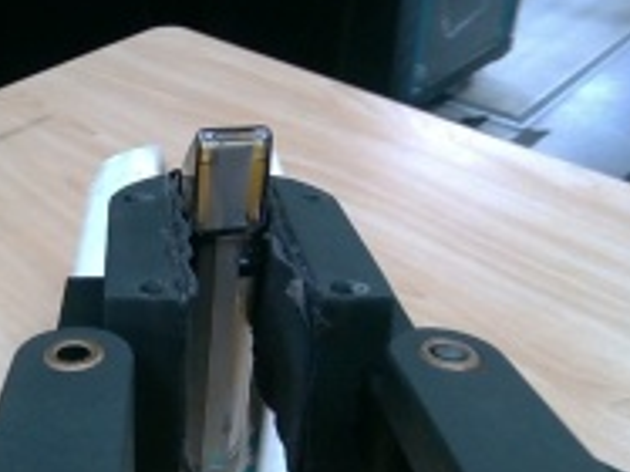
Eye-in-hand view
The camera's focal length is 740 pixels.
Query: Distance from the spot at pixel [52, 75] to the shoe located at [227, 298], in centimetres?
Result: Around 58.4 centimetres.
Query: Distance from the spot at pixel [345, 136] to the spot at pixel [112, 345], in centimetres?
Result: Around 49.4 centimetres.
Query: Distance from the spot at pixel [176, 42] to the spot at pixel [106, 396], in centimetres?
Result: Around 66.4 centimetres.
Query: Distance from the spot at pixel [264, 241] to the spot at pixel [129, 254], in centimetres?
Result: Around 2.0 centimetres.
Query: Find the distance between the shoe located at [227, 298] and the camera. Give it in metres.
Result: Roughly 0.100 metres.
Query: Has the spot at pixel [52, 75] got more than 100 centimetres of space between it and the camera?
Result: no
